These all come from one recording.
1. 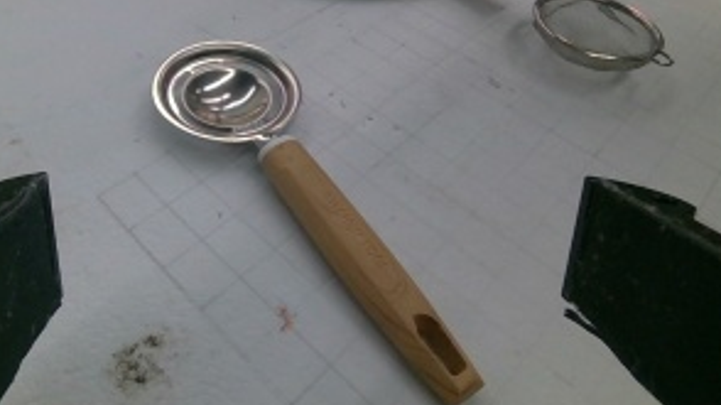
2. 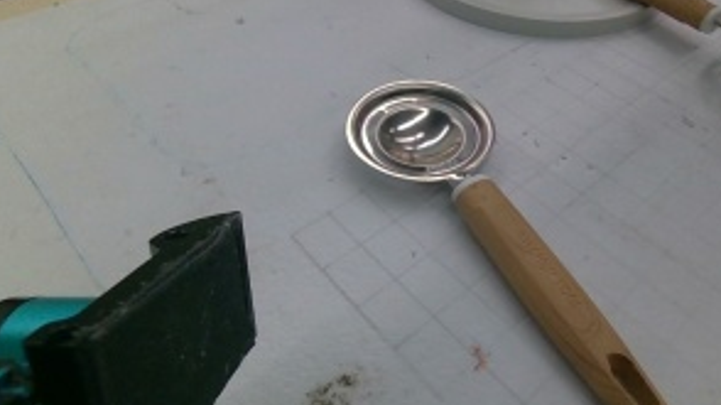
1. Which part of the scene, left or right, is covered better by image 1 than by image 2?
Right.
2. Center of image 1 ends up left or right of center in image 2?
Right.
